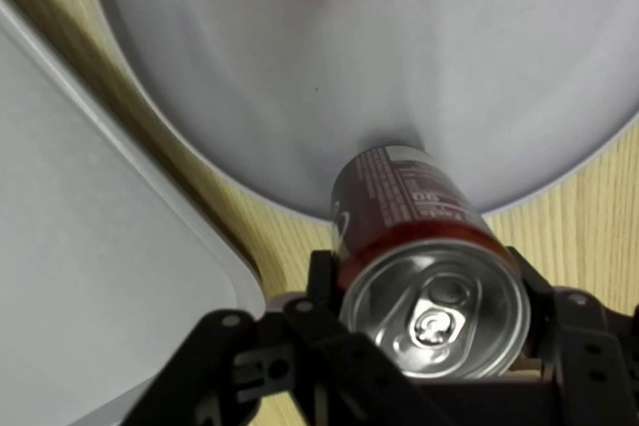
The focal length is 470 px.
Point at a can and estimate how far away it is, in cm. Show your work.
Pixel: (429, 280)
Endpoints: (338, 268), (510, 255)
Span in the image = √((510 − 338)² + (268 − 255)²) = 172 px
Actual span ≈ 5.0 cm
Depth = focal length × actual span / span in the image = 470 × 5.0 / 172 = 13.7 cm
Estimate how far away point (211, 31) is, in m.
0.213
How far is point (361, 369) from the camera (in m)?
0.088
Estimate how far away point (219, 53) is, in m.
0.217
